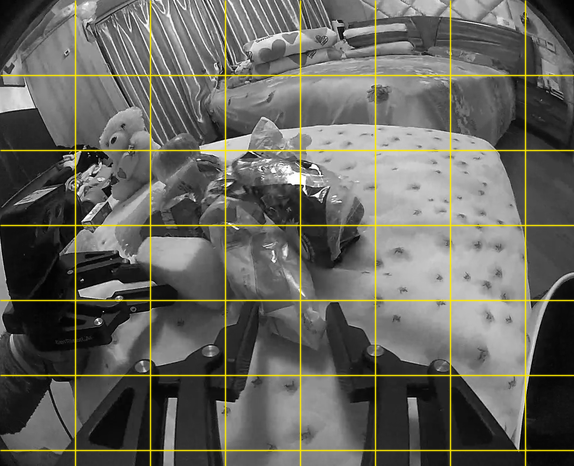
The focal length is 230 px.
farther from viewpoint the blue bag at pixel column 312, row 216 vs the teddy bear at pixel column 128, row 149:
The teddy bear
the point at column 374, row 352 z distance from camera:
69 mm
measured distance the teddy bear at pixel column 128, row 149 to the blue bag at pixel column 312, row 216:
481 mm
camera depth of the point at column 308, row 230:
123 mm
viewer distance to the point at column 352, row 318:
112 mm
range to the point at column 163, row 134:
1991 mm
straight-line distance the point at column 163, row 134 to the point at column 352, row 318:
2535 mm
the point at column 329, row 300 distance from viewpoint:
123 mm
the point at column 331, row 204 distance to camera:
118 mm
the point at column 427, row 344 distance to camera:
87 mm
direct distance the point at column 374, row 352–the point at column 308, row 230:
71 mm
